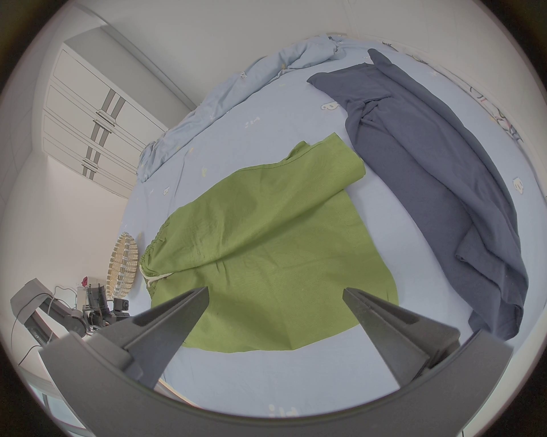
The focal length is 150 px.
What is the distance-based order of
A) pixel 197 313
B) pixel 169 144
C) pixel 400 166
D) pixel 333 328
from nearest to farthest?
pixel 197 313 < pixel 333 328 < pixel 400 166 < pixel 169 144

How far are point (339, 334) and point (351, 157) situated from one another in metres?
0.212

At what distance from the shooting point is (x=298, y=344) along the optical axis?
0.139 m

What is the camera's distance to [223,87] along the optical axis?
0.549m

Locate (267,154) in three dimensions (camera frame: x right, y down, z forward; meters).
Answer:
(-0.011, -0.131, 0.291)

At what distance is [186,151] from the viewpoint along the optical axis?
54.5cm

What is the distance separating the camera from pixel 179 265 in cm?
23.7

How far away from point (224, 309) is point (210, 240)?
0.102 meters

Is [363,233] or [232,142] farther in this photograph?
[232,142]

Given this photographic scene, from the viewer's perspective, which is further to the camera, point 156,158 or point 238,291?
point 156,158

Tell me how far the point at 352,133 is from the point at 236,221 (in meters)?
0.242

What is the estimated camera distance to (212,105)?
518 mm

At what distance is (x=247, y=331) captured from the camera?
15.5 centimetres

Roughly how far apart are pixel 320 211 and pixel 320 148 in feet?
0.321

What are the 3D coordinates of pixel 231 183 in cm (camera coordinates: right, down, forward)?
(-6.9, -5.8, 23.9)

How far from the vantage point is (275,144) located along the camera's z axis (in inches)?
11.57

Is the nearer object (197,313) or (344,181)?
(197,313)

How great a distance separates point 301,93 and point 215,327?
557 millimetres

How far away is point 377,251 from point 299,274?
95 millimetres

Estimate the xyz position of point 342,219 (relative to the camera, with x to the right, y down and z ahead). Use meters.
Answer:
(0.084, 0.001, 0.169)

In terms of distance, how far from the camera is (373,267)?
136 millimetres

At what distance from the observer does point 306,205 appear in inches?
6.97

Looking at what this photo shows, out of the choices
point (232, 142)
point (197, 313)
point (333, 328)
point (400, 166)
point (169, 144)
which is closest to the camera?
point (197, 313)
